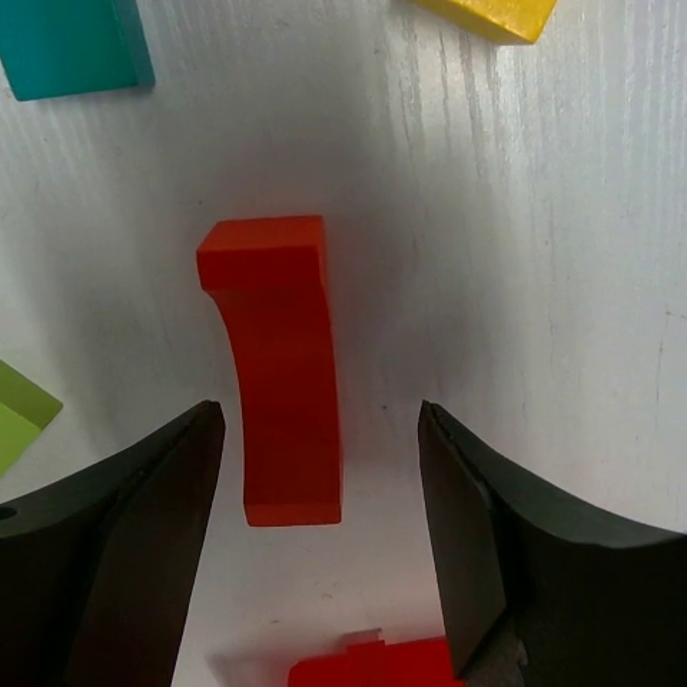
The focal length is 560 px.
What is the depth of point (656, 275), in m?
0.139
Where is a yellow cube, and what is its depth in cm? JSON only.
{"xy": [501, 20], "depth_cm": 9.3}
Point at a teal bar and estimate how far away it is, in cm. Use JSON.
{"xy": [59, 46], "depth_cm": 10.5}
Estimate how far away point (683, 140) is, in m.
0.124
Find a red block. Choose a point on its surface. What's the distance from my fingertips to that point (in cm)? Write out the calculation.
Where the fingertips would meet: at (320, 414), depth: about 14.9 cm
Red block: at (259, 265), depth: about 11.4 cm
Forward = object depth - fingertip depth = 11.4 - 14.9 = -3.5 cm
Right of the fingertips: about -1.1 cm
Down from the fingertips: about -3.4 cm
Distance = sqrt(forward^2 + right^2 + down^2) = sqrt((-3.5)^2 + (-1.1)^2 + (-3.4)^2) = 5.0 cm
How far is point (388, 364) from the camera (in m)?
0.151
